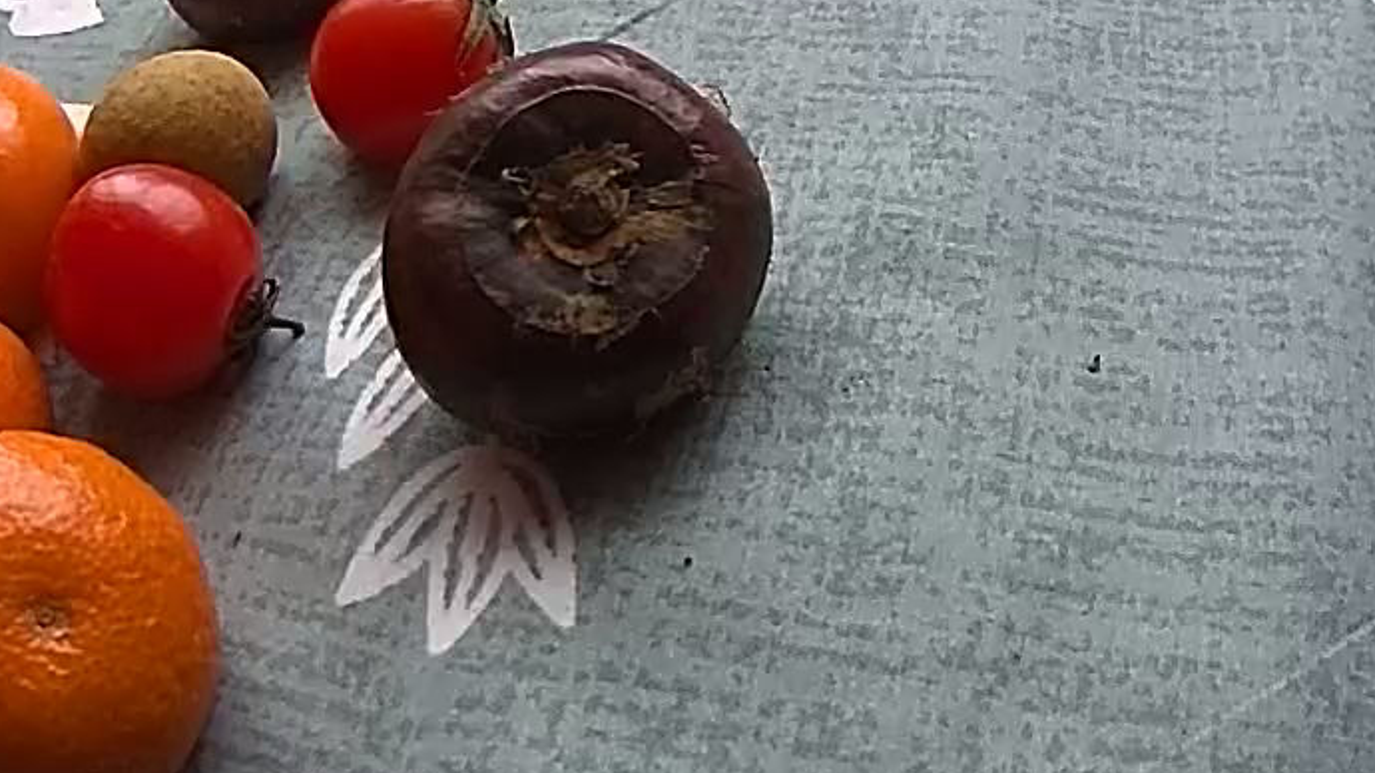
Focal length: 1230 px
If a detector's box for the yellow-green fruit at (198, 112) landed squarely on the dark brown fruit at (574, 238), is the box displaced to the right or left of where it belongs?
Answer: Right
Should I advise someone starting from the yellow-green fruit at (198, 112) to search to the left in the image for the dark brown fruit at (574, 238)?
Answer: No
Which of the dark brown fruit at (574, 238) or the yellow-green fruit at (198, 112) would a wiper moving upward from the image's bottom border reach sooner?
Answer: The dark brown fruit
